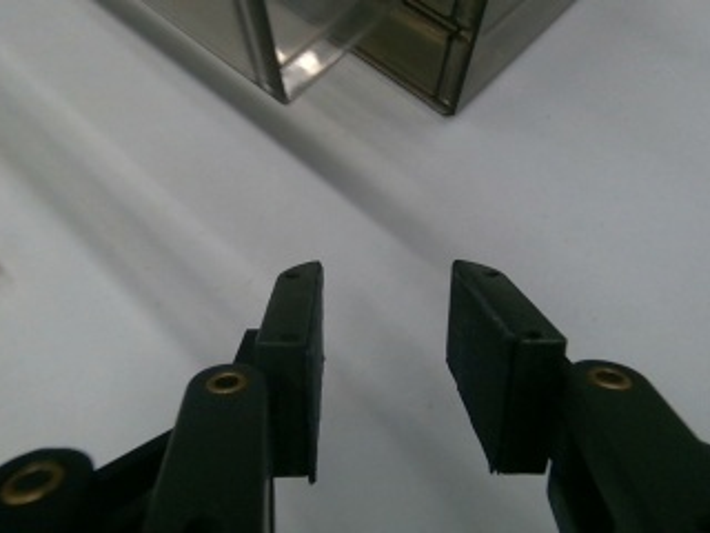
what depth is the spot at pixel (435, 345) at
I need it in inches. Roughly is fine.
Around 6 inches.

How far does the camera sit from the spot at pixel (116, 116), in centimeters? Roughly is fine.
Around 18 centimeters.

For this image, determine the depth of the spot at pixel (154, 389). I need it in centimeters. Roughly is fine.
Around 14 centimeters.

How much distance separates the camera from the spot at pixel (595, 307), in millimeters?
Around 159 millimeters.

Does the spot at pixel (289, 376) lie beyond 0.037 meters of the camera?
Yes.

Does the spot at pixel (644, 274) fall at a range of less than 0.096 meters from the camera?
No.

